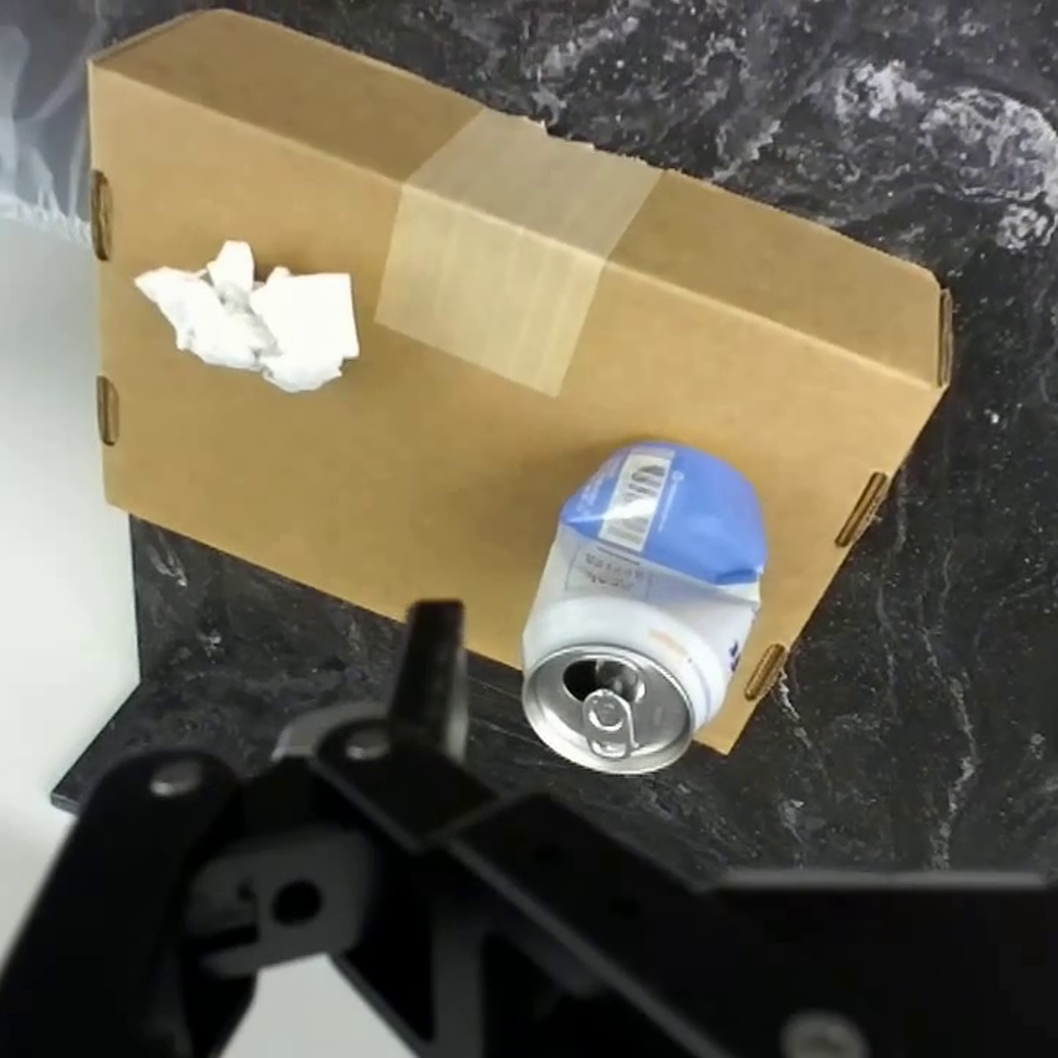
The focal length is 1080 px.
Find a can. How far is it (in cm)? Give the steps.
Pixel: (646, 606)
Opposite edges: (541, 577), (745, 640)
Apparent size = √((745 − 541)² + (640 − 577)²) = 214 px
Physical size ≈ 6.7 cm
Depth = focal length × physical size / apparent size = 1080 × 6.7 / 214 = 33.8 cm
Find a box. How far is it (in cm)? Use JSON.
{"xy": [606, 307], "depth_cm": 37.8}
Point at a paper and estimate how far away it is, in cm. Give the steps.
Pixel: (273, 326)
Opposite edges: (138, 277), (357, 345)
Apparent size = √((357 − 138)² + (345 − 277)²) = 229 px
Physical size ≈ 7.9 cm
Depth = focal length × physical size / apparent size = 1080 × 7.9 / 229 = 37.3 cm
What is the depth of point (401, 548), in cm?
47.6
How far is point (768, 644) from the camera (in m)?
0.45
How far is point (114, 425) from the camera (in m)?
0.48
